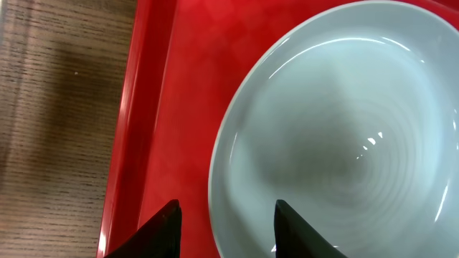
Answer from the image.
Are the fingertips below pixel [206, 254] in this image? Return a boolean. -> False.
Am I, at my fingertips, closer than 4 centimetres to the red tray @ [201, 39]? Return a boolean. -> False
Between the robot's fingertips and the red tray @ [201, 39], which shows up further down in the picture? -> In the picture, the robot's fingertips appear further down.
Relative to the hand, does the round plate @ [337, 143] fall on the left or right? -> It's right for the round plate @ [337, 143].
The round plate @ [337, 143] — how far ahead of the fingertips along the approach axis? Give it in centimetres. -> Around 5.3 centimetres to go.
